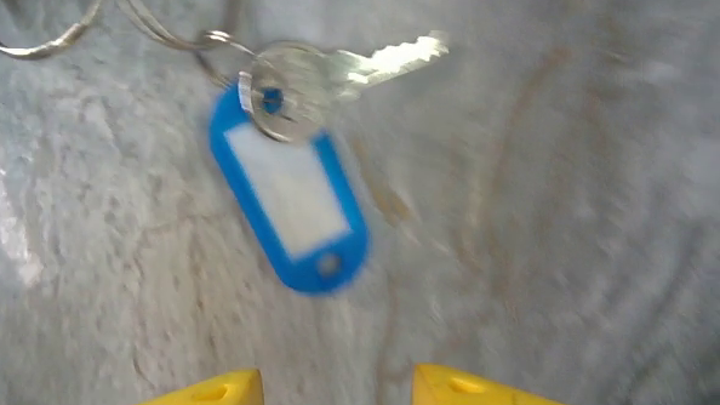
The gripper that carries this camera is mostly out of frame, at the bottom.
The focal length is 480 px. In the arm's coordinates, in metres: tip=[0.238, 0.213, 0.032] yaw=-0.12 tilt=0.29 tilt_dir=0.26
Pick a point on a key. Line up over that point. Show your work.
Key: pixel (292, 85)
Spot straight below the gripper: (315, 334)
Gap right in the image ≈ -0.003 m
Gap up in the image ≈ 0.057 m
Image right, in the arm's axes = (cos(yaw), sin(yaw)) = (cos(-0.12), sin(-0.12)) = (0.993, -0.120)
Image up, in the arm's axes = (-sin(yaw), cos(yaw)) = (0.120, 0.993)
Move = gap right * image right + gap up * image up = -0.003 * (0.993, -0.120) + 0.057 * (0.120, 0.993) = (0.004, 0.057) m
New position = tip + move = (0.238, 0.213) + (0.004, 0.057) = (0.242, 0.270) m
Length of the move = sqrt(0.004^2 + 0.057^2) = 0.057 m
Already lined up (within 0.02 m)? 0.057 >= 0.02, so no
